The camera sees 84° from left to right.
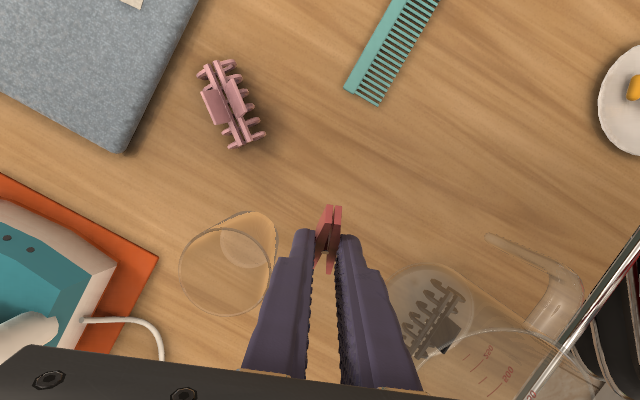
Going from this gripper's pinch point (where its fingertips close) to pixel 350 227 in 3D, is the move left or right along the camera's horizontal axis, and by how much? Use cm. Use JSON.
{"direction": "right", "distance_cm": 2.6}

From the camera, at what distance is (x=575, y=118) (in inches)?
12.89

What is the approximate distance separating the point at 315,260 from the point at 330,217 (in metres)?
0.050

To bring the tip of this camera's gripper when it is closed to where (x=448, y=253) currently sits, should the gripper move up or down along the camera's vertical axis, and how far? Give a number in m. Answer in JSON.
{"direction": "down", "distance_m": 0.022}

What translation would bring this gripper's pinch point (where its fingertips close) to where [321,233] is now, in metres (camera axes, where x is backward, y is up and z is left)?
(0.021, 0.012, 0.002)

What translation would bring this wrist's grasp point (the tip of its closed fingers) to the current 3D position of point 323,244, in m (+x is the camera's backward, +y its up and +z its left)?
(0.009, 0.005, 0.001)

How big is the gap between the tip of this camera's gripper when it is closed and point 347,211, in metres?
0.137

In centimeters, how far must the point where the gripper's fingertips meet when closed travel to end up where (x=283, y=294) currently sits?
8.2

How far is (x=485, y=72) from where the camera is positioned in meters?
0.321

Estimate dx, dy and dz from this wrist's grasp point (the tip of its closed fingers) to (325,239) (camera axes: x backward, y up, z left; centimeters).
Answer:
(1.5, 0.8, 0.0)

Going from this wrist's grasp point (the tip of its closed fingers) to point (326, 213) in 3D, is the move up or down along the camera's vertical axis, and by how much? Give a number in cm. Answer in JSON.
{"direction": "up", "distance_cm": 2.3}

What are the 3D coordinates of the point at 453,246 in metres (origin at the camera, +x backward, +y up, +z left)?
(-0.346, -0.045, -0.129)

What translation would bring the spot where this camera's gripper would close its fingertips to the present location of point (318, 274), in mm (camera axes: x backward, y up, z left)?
(-143, -43, 4)

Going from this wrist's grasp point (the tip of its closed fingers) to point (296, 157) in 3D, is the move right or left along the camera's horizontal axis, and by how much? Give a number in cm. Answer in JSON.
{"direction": "left", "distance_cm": 2.5}

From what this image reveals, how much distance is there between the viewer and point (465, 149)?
331mm

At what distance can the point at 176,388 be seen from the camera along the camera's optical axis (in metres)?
0.066

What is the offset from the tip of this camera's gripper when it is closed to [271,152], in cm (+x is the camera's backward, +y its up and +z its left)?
(-12.5, 7.3, 4.8)

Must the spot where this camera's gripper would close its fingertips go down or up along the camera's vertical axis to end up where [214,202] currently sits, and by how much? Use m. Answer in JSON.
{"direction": "up", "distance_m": 0.027}
